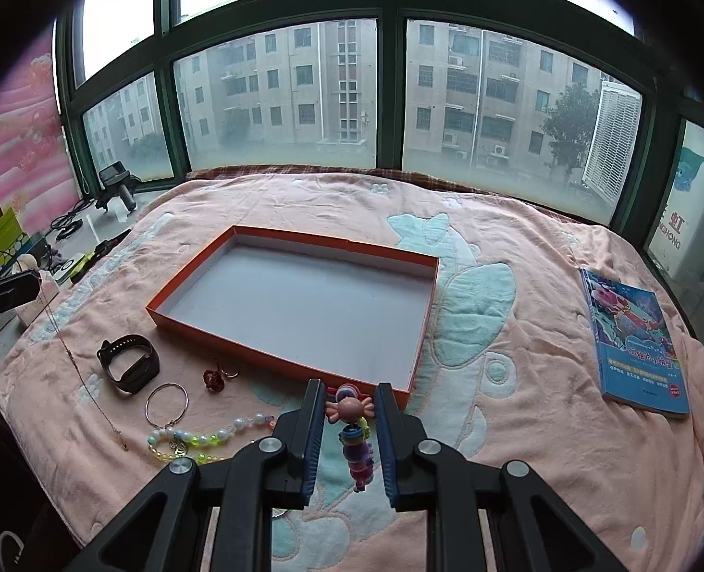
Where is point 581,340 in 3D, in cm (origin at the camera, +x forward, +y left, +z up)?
(26.8, -27.1, -5.7)

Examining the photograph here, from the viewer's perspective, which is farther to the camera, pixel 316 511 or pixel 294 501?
pixel 316 511

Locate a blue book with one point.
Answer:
[635,342]

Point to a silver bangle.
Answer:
(166, 404)

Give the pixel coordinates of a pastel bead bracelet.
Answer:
[202,438]

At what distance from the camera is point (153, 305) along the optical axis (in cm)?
29.3

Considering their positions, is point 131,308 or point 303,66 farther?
point 303,66

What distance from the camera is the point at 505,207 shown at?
1.731 feet

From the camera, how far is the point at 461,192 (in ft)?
1.91

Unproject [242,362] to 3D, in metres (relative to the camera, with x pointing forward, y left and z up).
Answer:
(0.262, 0.105, -0.072)

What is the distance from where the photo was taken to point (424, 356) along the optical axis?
0.27 metres

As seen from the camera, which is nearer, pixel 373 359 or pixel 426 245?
pixel 373 359

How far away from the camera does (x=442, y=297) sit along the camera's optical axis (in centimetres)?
33.5

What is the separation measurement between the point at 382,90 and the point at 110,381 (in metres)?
0.66

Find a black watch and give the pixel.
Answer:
(127,361)

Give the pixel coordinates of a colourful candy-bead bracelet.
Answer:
(354, 425)

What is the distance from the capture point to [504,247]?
16.53 inches

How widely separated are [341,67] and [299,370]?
60.9 cm

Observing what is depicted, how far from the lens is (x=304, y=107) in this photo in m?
0.59

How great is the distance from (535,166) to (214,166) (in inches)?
32.73

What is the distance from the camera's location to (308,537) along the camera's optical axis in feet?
0.47

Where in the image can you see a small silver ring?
[230,371]

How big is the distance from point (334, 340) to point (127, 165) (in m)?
1.08
